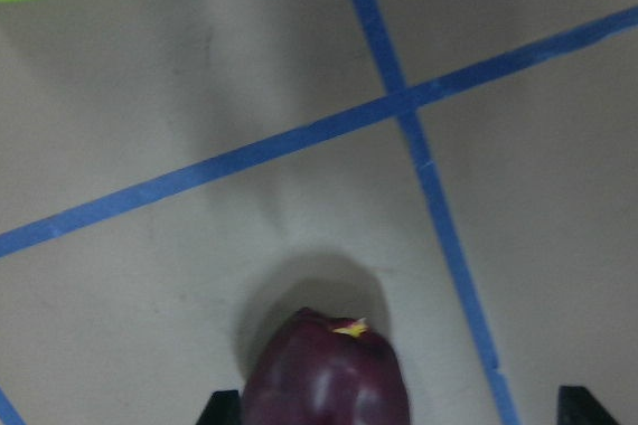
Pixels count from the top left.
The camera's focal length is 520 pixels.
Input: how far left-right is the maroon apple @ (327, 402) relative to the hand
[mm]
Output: Left: 25 millimetres
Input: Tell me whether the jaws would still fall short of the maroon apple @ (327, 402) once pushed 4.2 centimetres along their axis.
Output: Yes
